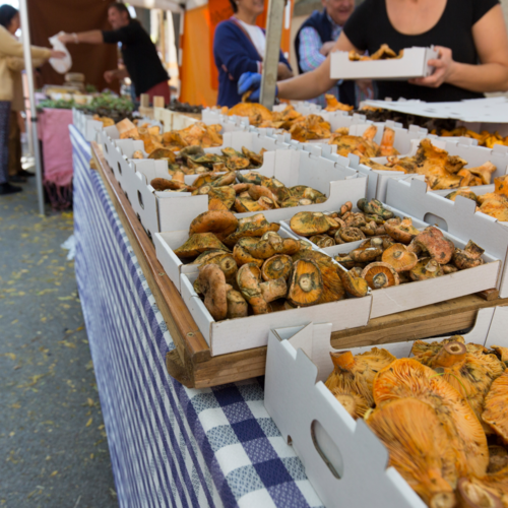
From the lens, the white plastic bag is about 12.9 feet away.
